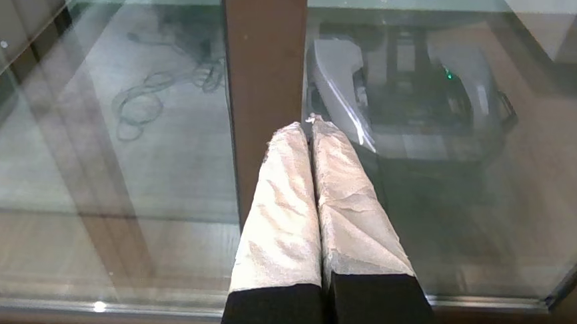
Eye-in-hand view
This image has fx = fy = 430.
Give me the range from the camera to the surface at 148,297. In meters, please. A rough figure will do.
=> Roughly 0.94 meters.
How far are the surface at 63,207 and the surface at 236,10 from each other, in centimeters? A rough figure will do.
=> Roughly 48 centimeters.
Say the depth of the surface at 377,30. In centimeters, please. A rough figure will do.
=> Roughly 48 centimeters.
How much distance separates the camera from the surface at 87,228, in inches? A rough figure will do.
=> Roughly 29 inches.
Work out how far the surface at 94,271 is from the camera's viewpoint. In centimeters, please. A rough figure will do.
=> Roughly 84 centimeters.
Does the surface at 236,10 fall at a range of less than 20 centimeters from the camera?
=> Nope.
